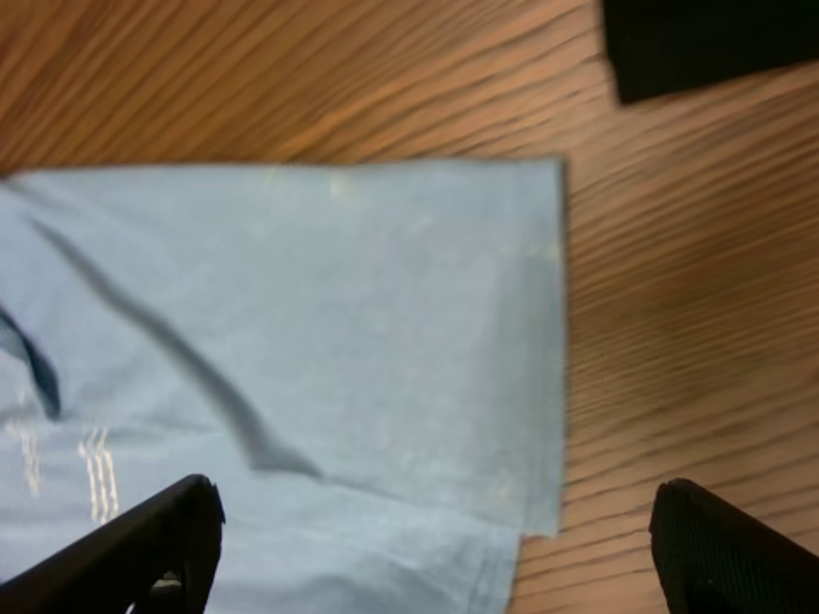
**What movement along the gripper's own three axes takes its tips to the black garment at <685, 43> (centimeters)? Round it. Tell me briefly.**
8 centimeters right, 7 centimeters up and 14 centimeters forward in the gripper frame.

